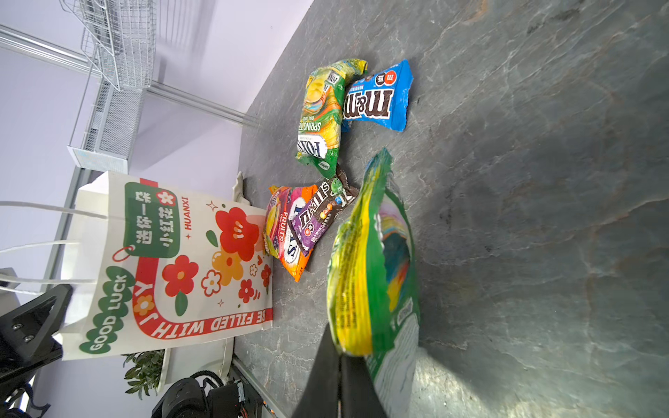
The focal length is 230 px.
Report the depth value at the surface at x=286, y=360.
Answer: 37.5 centimetres
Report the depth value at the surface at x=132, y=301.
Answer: 24.9 centimetres
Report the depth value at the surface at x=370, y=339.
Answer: 7.3 centimetres
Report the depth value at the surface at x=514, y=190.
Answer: 15.9 centimetres
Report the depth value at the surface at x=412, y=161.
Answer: 23.0 centimetres
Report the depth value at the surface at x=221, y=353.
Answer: 58.6 centimetres
